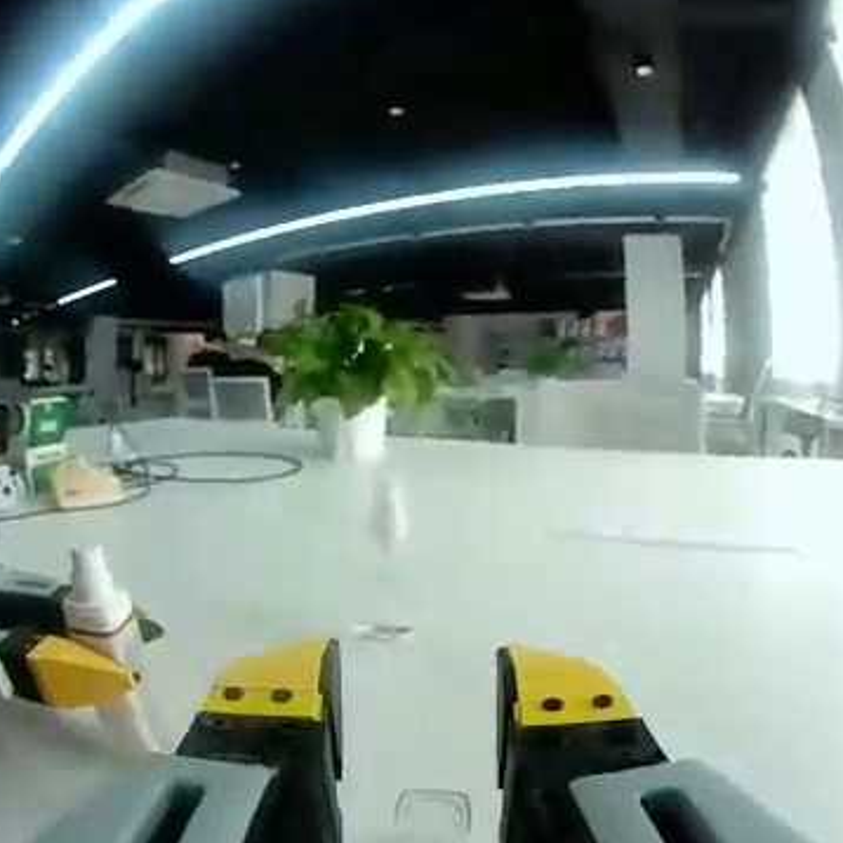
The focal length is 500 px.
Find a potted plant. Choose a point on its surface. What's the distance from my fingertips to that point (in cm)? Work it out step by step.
Where the fingertips would meet: at (479, 615), depth ~ 12.8 cm
Potted plant: at (354, 359), depth ~ 92.4 cm
Ahead = object depth - fingertip depth = 92.4 - 12.8 = 79.6 cm
Right of the fingertips ~ -16.7 cm
Down from the fingertips ~ -15.3 cm
Total distance = sqrt(ahead**2 + right**2 + down**2) = sqrt(79.6**2 + (-16.7)**2 + (-15.3)**2) = 82.8 cm
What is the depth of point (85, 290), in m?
4.662
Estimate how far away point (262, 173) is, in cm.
350.3
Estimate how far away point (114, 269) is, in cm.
469.2
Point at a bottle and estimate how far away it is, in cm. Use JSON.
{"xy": [97, 611], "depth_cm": 15.8}
